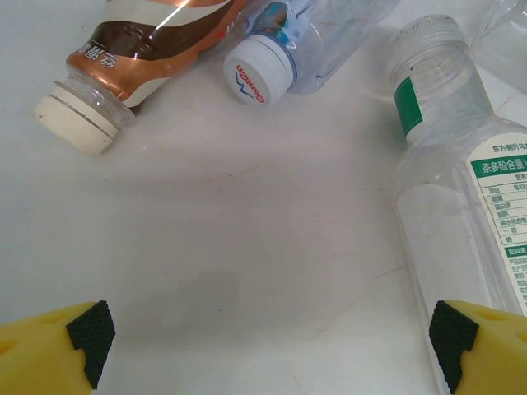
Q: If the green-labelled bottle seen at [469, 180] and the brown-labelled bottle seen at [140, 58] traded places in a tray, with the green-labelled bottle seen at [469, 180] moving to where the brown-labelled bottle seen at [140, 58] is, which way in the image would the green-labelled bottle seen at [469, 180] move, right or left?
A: left
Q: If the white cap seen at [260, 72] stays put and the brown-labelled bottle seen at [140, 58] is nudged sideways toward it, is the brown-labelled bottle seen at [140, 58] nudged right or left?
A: right
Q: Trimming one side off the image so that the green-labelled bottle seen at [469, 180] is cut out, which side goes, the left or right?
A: right
